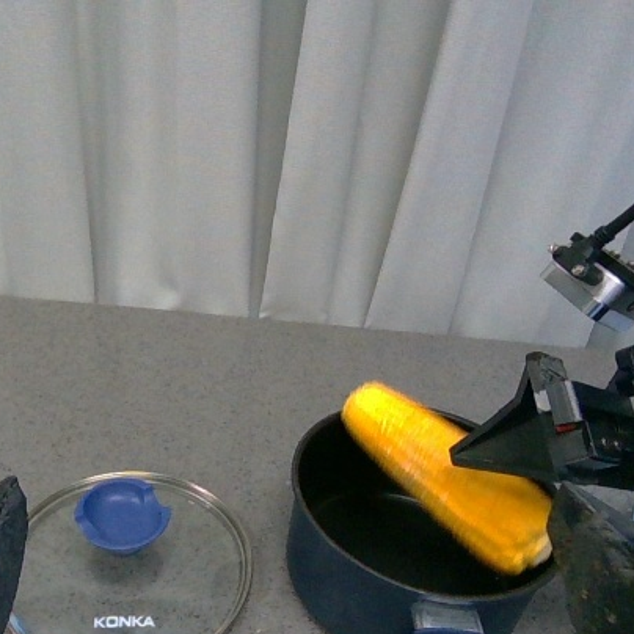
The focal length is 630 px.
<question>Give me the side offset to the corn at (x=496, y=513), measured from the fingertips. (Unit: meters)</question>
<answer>0.134 meters to the right</answer>
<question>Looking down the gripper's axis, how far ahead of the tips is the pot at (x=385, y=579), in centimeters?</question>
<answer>about 15.3 centimeters</answer>
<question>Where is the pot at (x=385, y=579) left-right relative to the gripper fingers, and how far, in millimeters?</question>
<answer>74 millimeters to the right</answer>
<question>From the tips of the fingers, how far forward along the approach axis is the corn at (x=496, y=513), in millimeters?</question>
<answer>about 173 millimeters</answer>
